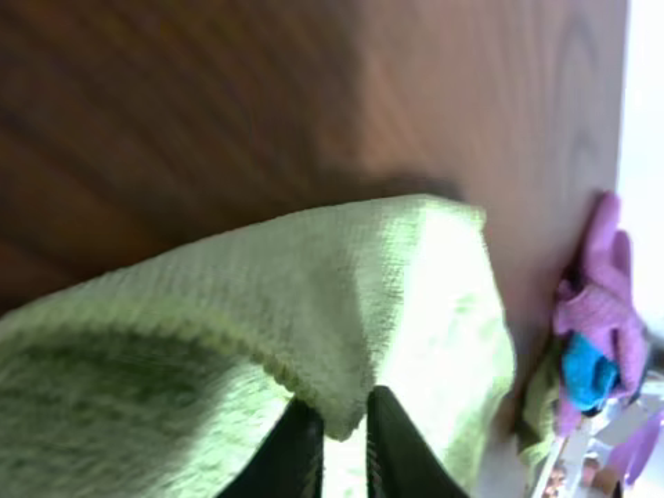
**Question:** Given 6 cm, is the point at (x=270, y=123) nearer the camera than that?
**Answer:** no

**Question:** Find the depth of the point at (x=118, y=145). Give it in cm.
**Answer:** 7.2 cm

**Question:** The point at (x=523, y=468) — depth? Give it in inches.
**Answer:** 23.4 in

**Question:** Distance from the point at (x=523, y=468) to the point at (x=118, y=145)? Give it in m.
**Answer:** 0.675 m

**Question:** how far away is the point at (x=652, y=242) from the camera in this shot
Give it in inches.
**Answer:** 27.6 in

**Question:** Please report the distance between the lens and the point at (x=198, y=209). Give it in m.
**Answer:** 0.087 m

